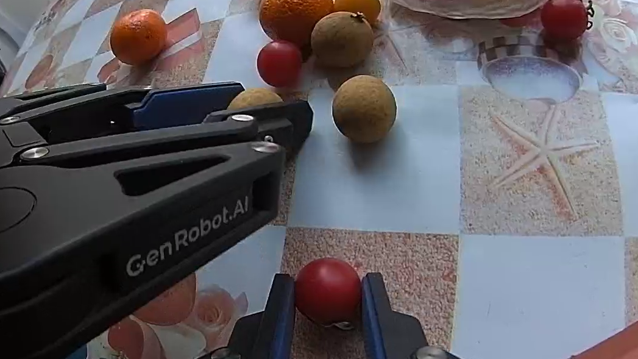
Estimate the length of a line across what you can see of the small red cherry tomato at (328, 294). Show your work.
Actual span ~ 2.3 cm
Edges: (328, 257), (328, 327)
Span in the image = 327 - 257 = 70 px
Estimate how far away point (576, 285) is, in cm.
10.6
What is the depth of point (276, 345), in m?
0.085
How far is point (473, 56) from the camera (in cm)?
14.8
